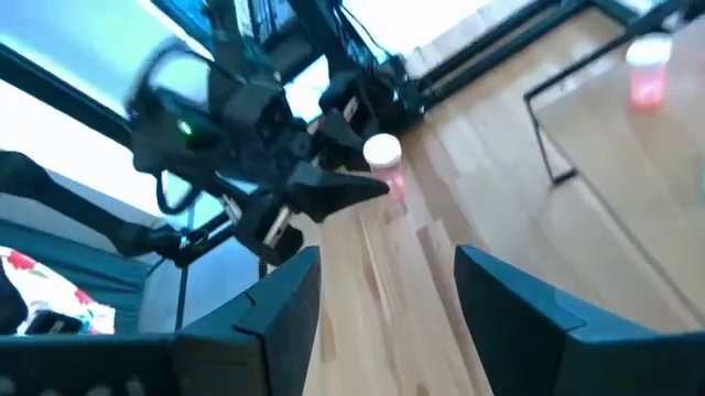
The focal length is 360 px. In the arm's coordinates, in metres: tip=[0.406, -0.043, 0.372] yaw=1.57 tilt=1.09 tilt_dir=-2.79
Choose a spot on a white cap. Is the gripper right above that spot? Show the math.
White cap: at (382, 146)
Where the gripper would land: (574, 395)
Offset right in the image ≈ -0.052 m
Offset up in the image ≈ 0.146 m
Image right, in the arm's axes = (cos(yaw), sin(yaw)) = (cos(1.57), sin(1.57)) = (0.001, 1.000)
Image up, in the arm's axes = (-sin(yaw), cos(yaw)) = (-1.000, 0.001)
Move = offset right × image right + offset up × image up = -0.052 × (0.001, 1.000) + 0.146 × (-1.000, 0.001) = (-0.146, -0.052) m
Target = tip + move = (0.406, -0.043) + (-0.146, -0.052) = (0.260, -0.095) m
Distance to move = √((-0.146)² + (-0.052)²) = 0.155 m
Lined up (within 0.02 m)? 0.155 ≥ 0.02, so no
